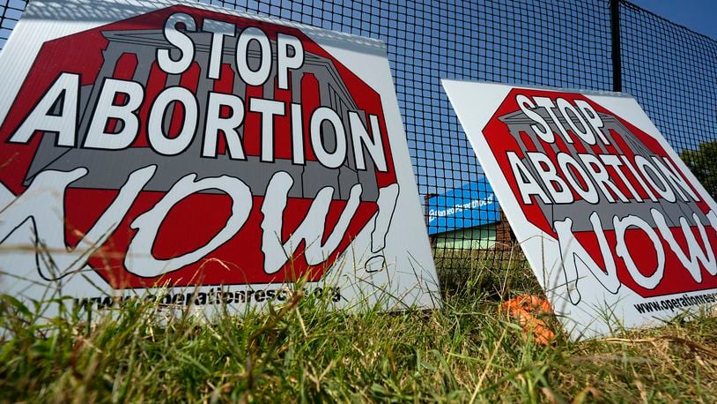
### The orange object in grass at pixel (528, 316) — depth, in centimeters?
119 centimeters

